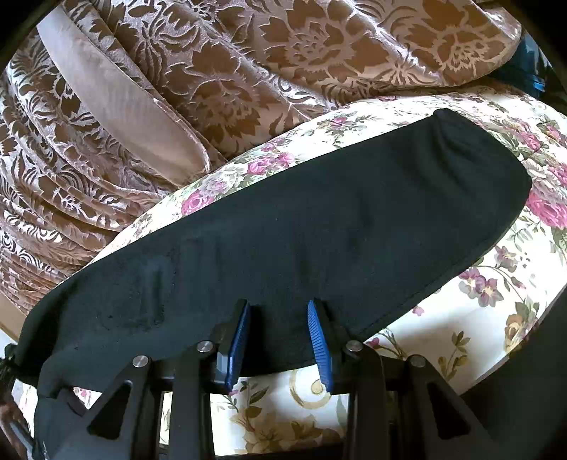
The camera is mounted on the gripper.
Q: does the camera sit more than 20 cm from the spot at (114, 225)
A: yes
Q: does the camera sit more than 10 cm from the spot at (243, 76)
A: yes
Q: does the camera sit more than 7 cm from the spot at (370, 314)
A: yes
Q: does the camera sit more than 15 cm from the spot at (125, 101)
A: yes
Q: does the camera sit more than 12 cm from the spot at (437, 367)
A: no
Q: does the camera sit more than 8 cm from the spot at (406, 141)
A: yes
